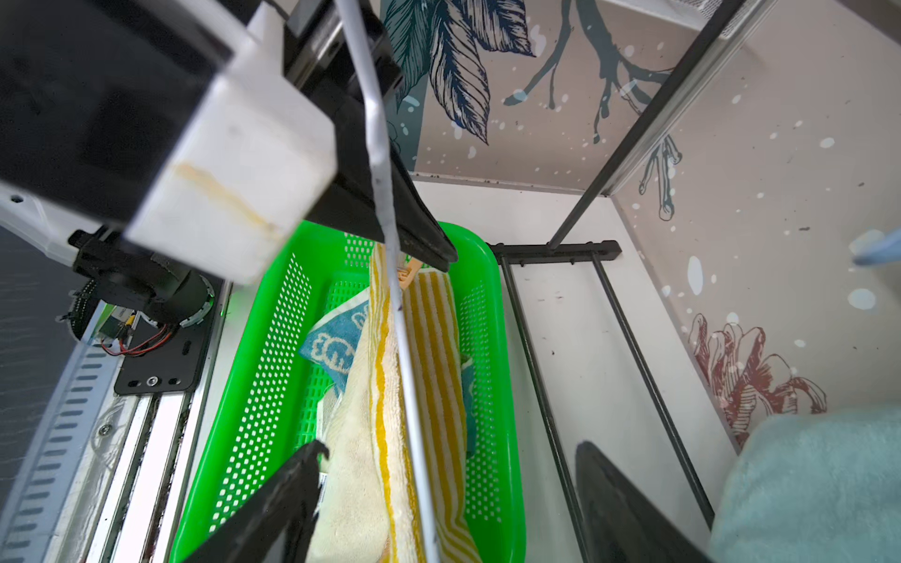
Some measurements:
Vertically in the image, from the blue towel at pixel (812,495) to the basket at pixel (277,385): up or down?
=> Up.
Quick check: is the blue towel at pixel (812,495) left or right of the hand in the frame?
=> Right.
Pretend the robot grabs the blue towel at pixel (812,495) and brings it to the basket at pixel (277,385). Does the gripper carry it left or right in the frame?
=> Left.
